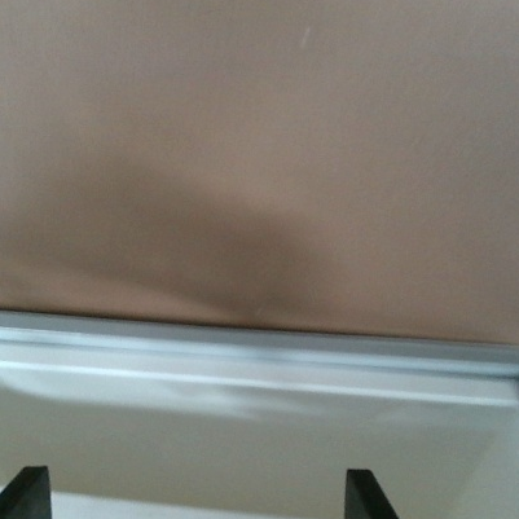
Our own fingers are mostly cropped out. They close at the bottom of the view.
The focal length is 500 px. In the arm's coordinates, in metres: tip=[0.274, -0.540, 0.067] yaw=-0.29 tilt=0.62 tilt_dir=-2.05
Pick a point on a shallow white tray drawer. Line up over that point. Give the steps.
Shallow white tray drawer: pixel (225, 343)
Where the gripper would land: (197, 496)
Offset right in the image ≈ 0.001 m
Offset up in the image ≈ 0.007 m
Image right, in the arm's axes = (cos(yaw), sin(yaw)) = (cos(-0.29), sin(-0.29)) = (0.958, -0.286)
Image up, in the arm's axes = (-sin(yaw), cos(yaw)) = (0.286, 0.958)
Move = offset right * image right + offset up * image up = 0.001 * (0.958, -0.286) + 0.007 * (0.286, 0.958) = (0.003, 0.006) m
Goal = tip + move = (0.274, -0.540) + (0.003, 0.006) = (0.277, -0.534) m
Distance to move = sqrt(0.003^2 + 0.006^2) = 0.007 m
Lined up before the move (within 0.02 m)? 0.007 < 0.02, so yes
